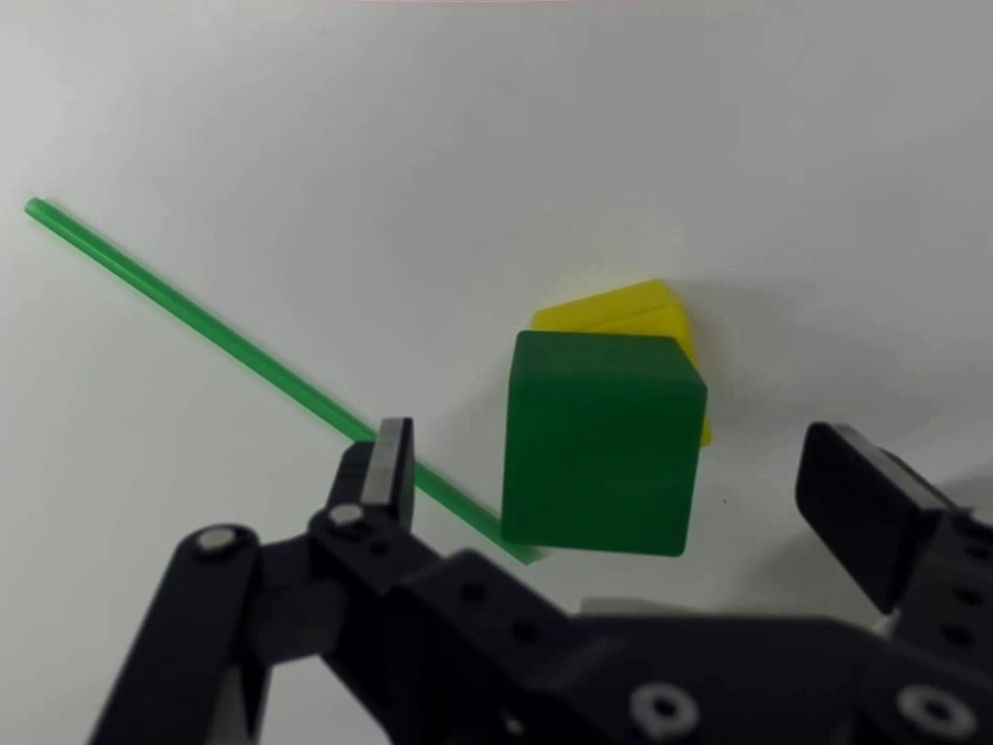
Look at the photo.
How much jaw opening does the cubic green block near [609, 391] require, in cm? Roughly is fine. 5 centimeters
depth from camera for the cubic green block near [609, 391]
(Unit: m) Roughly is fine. Looks like 0.18 meters.
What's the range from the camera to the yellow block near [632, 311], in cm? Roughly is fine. Approximately 23 centimeters.
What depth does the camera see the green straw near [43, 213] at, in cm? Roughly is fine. 28 centimeters.
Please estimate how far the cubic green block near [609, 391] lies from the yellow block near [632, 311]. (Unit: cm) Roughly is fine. Around 6 centimeters.
